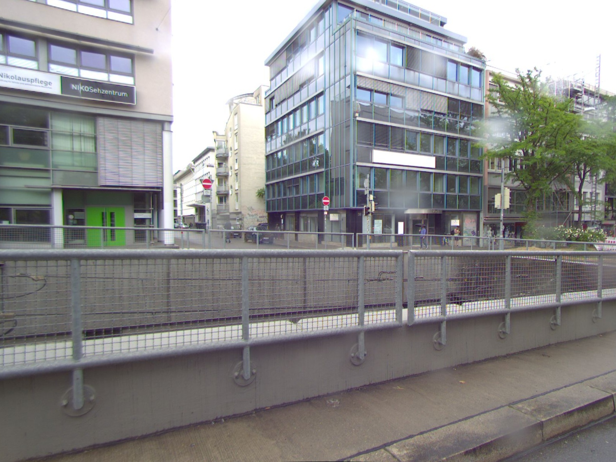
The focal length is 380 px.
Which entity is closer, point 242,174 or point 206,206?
point 242,174

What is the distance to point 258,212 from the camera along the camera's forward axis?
180 ft

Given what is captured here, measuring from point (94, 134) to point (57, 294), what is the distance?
13726 millimetres

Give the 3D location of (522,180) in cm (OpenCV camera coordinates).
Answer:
(1745, -396, 2988)

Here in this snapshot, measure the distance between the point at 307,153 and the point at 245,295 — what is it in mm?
23861

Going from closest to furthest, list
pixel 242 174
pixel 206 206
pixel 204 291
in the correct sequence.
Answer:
1. pixel 204 291
2. pixel 242 174
3. pixel 206 206

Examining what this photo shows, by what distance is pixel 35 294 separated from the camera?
887 cm

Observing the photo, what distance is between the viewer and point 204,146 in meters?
73.5

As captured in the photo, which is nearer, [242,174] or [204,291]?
[204,291]

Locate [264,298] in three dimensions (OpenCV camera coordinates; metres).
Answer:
(-1.28, 1.92, 11.30)

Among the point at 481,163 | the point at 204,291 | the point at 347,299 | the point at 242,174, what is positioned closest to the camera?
the point at 204,291

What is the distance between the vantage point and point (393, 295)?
44.5 feet

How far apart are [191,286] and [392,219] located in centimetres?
2206

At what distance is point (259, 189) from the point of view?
5391cm

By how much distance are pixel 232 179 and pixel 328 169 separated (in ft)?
97.4

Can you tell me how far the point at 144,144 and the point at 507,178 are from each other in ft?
106

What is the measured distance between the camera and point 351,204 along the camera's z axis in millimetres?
27205

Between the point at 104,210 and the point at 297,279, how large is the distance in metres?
14.8

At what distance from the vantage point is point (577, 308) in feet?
15.8

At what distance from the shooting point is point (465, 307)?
15373mm

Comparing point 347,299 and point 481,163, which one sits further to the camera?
point 481,163

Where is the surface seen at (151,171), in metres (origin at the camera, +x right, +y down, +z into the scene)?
(-8.41, -3.06, 21.13)

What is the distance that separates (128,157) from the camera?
67.9 ft
